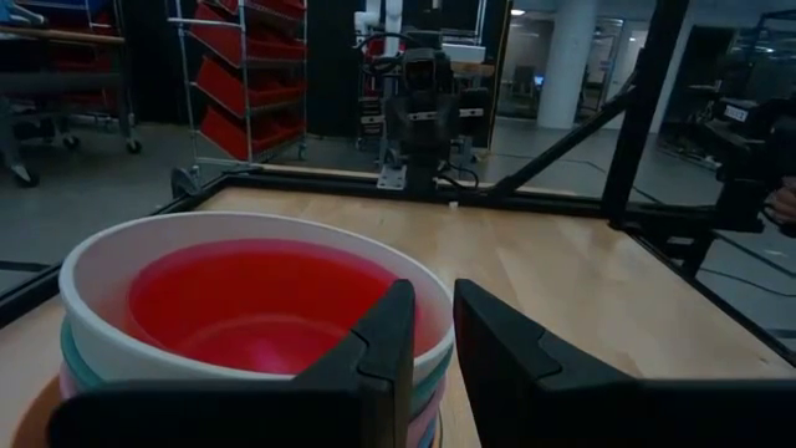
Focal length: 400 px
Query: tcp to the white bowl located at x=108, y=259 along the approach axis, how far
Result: 4.5 centimetres.
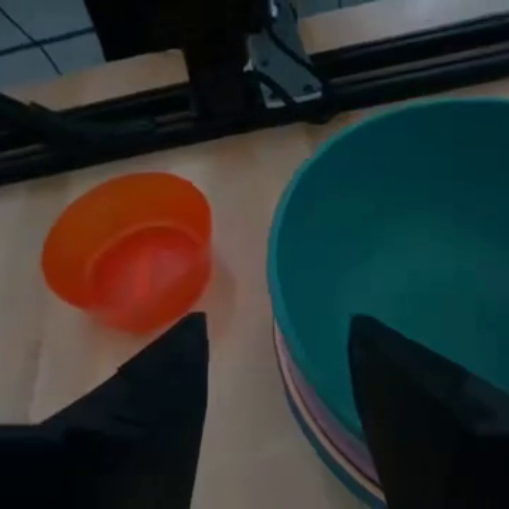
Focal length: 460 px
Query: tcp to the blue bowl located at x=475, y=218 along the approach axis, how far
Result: 10.3 centimetres.
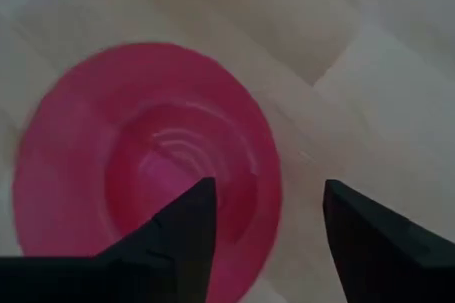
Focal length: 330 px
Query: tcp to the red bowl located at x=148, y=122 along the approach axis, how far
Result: 8.0 centimetres.
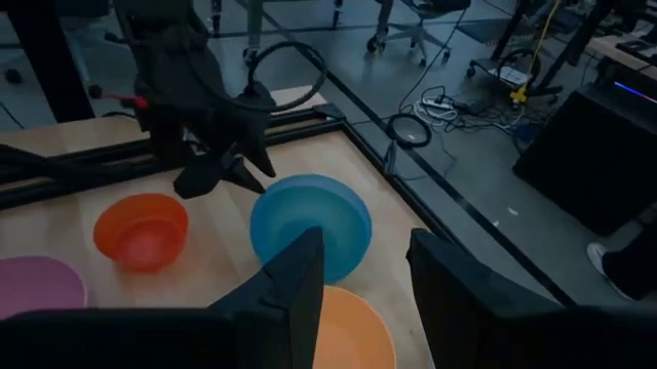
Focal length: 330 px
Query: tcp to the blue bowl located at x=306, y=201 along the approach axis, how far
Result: 36.3 centimetres.
